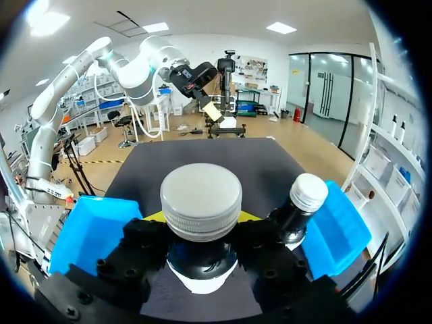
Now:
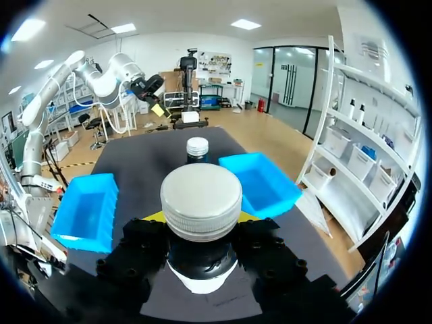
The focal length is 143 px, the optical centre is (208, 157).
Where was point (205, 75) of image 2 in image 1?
[241, 79]
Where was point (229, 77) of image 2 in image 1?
[265, 84]
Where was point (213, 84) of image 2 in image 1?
[250, 90]
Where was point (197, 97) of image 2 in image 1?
[233, 102]
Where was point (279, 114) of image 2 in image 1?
[315, 125]
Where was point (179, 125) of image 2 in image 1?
[215, 130]
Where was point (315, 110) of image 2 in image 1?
[351, 123]
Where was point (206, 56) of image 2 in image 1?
[243, 60]
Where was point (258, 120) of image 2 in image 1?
[294, 130]
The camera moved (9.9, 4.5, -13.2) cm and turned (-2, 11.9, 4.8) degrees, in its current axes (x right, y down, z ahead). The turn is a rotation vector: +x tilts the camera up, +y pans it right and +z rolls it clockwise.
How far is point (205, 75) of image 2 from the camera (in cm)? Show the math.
Same point in image 1: (241, 79)
Lens distortion: too large to triangulate
Depth ≈ 387.3 cm
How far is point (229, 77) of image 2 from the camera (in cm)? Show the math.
Same point in image 1: (265, 84)
Lens distortion: too large to triangulate
Depth ≈ 411.2 cm
